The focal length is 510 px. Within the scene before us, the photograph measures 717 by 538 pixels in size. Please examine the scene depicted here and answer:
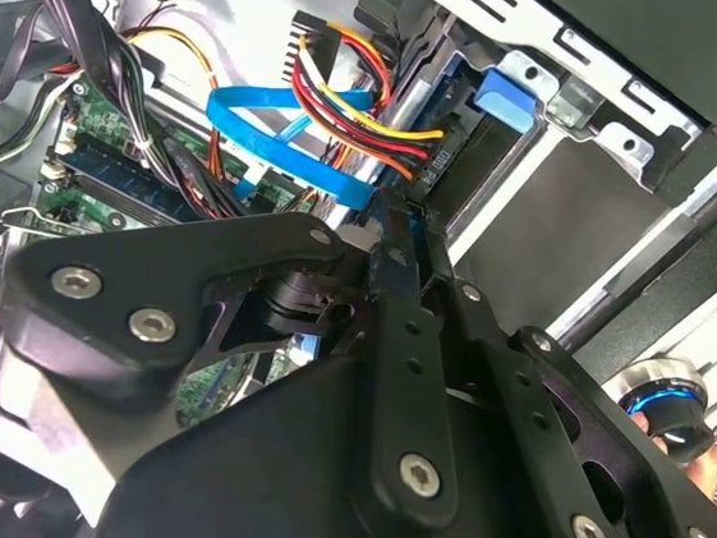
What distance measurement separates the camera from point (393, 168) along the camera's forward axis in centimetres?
15.7

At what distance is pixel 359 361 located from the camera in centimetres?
8.6

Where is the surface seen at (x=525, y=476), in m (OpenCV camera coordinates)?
(0.024, 0.030, 0.073)

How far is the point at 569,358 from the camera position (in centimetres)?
11.6

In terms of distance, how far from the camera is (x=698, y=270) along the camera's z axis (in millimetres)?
141

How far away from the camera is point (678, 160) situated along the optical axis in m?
0.13

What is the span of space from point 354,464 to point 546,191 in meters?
0.22

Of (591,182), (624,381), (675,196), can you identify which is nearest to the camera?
(675,196)

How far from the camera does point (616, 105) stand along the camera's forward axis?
124mm

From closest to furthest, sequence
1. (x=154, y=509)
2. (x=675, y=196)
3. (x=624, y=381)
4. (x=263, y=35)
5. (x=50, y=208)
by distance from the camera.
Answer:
(x=154, y=509), (x=675, y=196), (x=263, y=35), (x=50, y=208), (x=624, y=381)

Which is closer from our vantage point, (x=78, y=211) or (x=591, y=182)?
(x=591, y=182)

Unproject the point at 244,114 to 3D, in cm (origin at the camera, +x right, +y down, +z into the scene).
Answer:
(-6.7, -9.2, 30.0)

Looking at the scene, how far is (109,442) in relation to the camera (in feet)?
0.21

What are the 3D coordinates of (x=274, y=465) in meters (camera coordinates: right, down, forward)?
(-0.011, 0.025, 0.064)

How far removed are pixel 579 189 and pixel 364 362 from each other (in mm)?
179

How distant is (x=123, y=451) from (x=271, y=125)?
0.859 feet

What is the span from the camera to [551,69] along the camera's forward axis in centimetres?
13.1

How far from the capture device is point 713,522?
0.273 ft

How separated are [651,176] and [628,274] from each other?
3.0 centimetres

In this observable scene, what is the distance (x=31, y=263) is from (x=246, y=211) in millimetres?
187

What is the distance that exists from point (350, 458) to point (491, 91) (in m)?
0.10

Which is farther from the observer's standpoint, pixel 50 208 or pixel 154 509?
pixel 50 208

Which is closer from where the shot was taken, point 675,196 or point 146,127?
point 675,196
